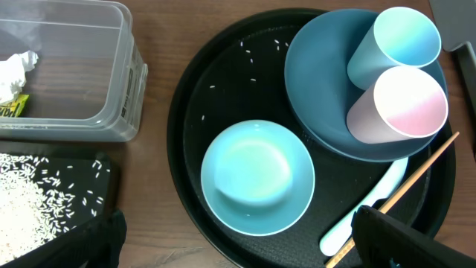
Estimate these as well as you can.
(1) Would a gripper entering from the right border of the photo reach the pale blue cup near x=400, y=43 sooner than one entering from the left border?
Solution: yes
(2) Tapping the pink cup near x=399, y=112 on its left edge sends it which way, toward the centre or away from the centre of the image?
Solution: away from the centre
